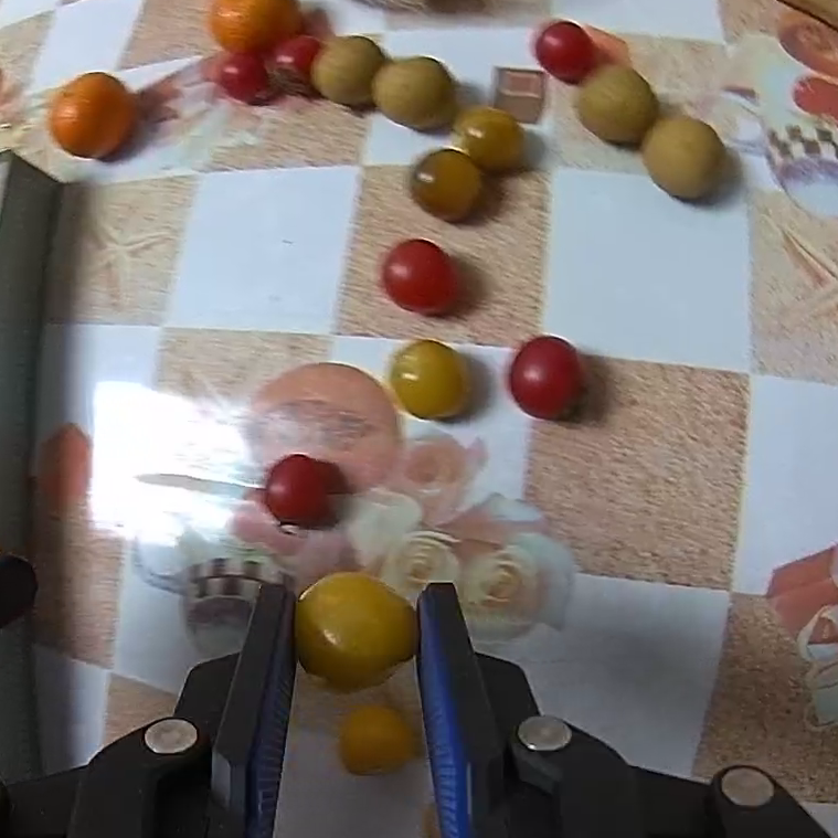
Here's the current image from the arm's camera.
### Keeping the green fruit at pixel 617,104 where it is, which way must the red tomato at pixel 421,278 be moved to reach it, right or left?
right

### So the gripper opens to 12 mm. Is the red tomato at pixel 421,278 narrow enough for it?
nope

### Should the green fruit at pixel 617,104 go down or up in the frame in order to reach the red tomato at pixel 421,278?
down

